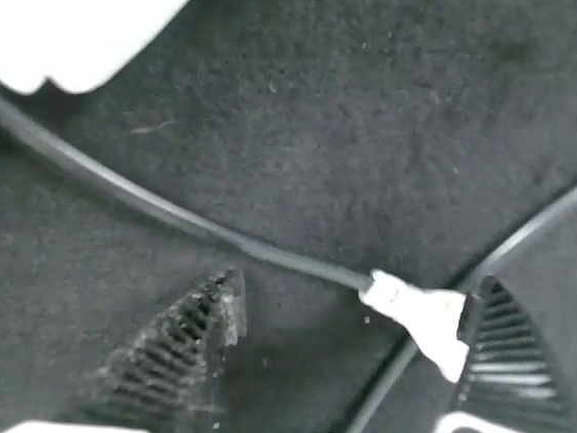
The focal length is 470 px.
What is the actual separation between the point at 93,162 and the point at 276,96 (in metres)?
0.05

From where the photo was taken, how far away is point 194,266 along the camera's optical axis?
0.13 metres

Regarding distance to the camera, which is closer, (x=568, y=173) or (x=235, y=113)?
(x=235, y=113)

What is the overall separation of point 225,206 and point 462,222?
0.231ft

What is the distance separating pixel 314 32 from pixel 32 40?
6.2 cm

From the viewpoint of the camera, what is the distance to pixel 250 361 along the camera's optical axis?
0.14m

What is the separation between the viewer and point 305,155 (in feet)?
0.41

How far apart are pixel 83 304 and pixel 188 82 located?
0.07 metres

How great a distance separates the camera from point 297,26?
11.3 centimetres

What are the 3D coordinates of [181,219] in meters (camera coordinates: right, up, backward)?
(-0.029, -0.001, -0.124)

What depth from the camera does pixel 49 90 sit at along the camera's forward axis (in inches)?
4.23

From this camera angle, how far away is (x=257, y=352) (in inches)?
5.63

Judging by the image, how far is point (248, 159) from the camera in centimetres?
12.2

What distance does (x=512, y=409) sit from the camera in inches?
3.33

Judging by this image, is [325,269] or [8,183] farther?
[325,269]

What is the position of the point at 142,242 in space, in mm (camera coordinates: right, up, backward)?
(-39, -7, -124)

